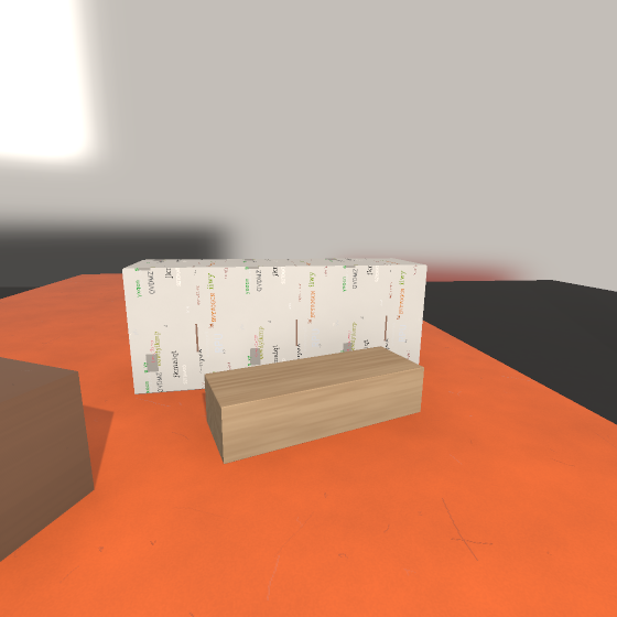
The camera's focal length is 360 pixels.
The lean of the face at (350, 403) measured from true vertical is 0 degrees.
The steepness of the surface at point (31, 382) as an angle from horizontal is 1 degree.
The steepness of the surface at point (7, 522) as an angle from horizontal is 90 degrees.
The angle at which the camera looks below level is 13 degrees.
